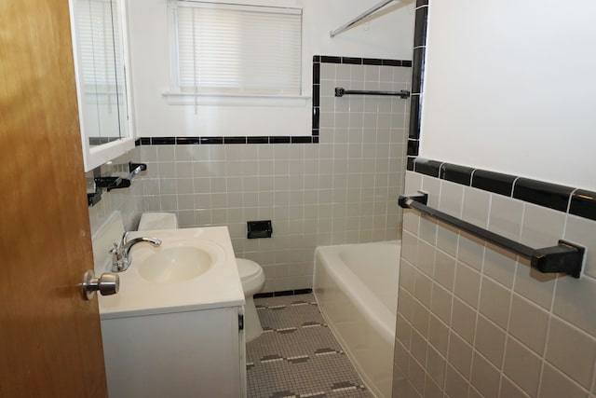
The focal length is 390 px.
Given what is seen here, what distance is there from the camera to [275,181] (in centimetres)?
271

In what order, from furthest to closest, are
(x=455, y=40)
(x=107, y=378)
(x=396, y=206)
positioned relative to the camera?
(x=396, y=206) > (x=107, y=378) > (x=455, y=40)

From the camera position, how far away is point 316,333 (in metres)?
2.46

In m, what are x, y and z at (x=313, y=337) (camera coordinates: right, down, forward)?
(0.10, 0.86, 2.40)

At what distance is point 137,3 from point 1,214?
223 cm

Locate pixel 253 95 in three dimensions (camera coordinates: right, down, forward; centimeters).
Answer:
(-29, -68, 254)

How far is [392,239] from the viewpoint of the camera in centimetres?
304

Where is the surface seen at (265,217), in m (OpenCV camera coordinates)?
(-0.23, 0.13, 2.76)

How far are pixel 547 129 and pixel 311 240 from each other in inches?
85.7

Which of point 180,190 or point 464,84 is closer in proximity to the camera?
point 464,84

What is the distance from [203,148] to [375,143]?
1.22 m

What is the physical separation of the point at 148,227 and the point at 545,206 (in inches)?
79.5

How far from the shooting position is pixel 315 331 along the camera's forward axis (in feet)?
8.13

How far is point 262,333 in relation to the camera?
2.43m

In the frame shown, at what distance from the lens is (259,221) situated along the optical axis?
2752 mm

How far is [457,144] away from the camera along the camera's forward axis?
1074mm

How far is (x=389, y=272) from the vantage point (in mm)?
2883

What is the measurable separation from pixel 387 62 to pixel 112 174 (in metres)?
1.95

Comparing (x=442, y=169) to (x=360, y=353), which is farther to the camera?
(x=360, y=353)

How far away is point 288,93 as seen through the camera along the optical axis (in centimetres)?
260

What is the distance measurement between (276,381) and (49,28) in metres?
1.84

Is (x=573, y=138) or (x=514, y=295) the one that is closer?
(x=573, y=138)

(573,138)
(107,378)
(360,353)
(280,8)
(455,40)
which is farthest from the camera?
(280,8)
